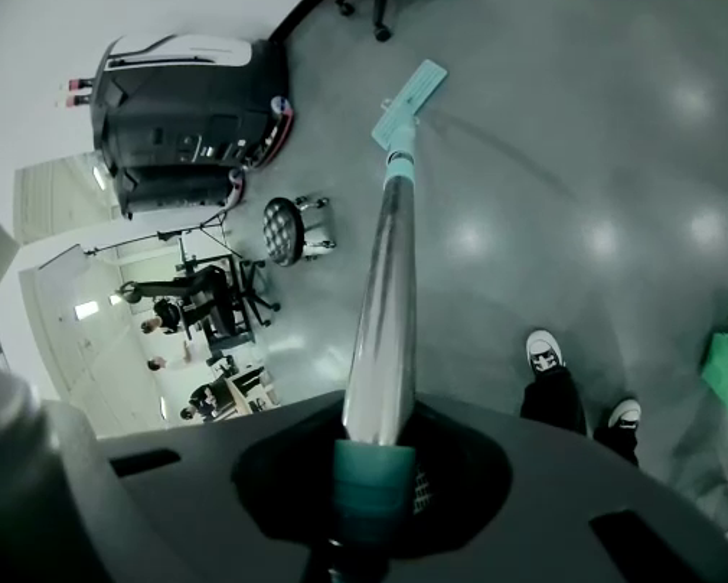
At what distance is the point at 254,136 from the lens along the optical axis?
100.8cm

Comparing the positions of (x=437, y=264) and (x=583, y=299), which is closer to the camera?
(x=583, y=299)

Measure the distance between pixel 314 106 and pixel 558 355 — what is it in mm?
1501

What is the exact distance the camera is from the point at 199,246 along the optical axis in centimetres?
252.2

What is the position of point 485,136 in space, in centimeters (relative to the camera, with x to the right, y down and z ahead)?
(36.6, -47.5, 51.5)

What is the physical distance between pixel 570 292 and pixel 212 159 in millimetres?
1871

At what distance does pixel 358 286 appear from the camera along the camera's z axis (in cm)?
107.0

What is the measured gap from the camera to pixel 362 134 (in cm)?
79.3

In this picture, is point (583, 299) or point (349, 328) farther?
point (349, 328)

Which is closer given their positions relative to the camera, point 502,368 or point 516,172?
point 516,172

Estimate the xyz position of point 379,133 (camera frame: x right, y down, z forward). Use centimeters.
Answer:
(5.4, -61.7, 72.9)

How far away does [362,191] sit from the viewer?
2.892ft

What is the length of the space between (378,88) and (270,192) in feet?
3.331

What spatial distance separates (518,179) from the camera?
19.66 inches

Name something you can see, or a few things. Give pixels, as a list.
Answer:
- handle (384, 299)

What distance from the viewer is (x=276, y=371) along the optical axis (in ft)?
7.985

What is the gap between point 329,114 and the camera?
867 millimetres

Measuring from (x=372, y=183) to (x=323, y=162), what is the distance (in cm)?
34.1
